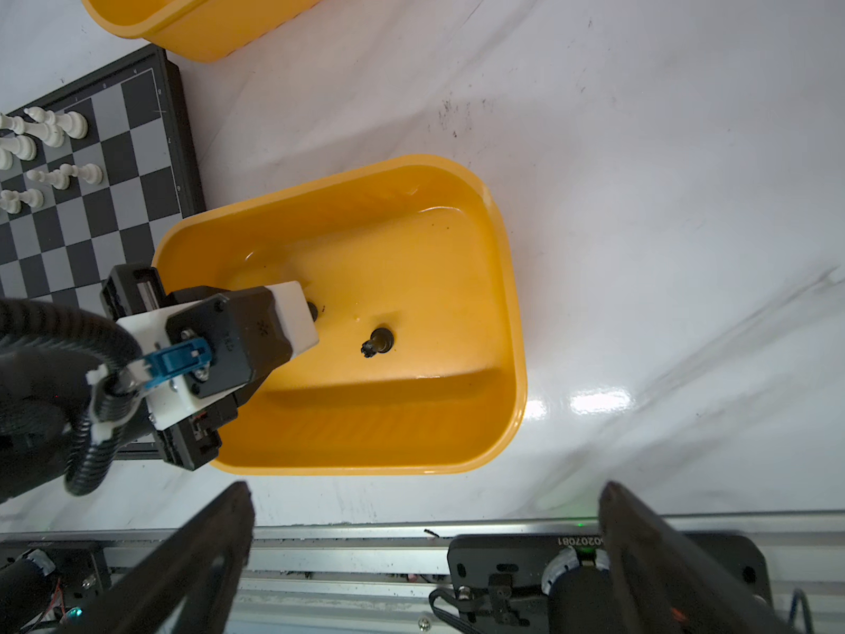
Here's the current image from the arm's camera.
how far do I still have to push forward to be even with the board at (x=66, y=242)
Report lengths in cm. Roughly is fine. Answer: 26 cm.
State the lateral offset of the board at (x=66, y=242) with respect to the gripper tips. Report lengths in cm. Roughly is fine. Answer: 33 cm to the left.
